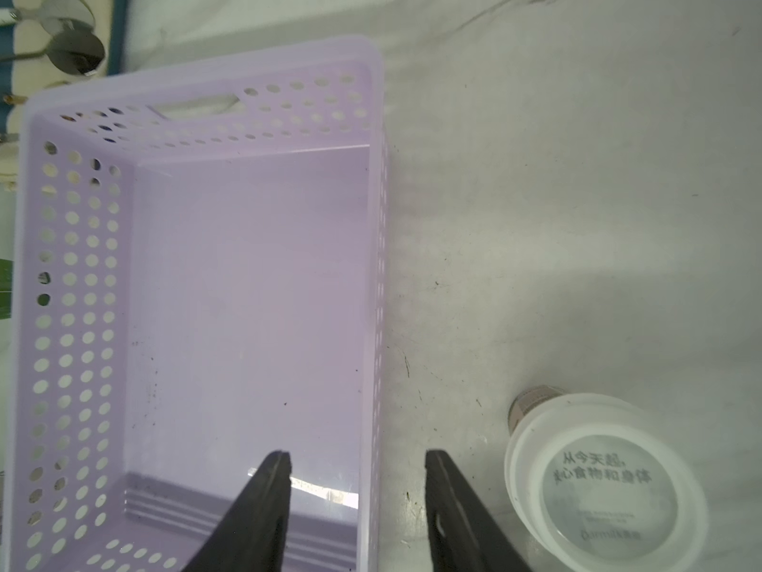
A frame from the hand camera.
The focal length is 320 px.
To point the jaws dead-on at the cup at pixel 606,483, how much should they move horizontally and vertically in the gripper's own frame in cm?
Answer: right: 10.8, down: 4.6
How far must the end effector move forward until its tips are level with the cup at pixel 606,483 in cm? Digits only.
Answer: 2.7
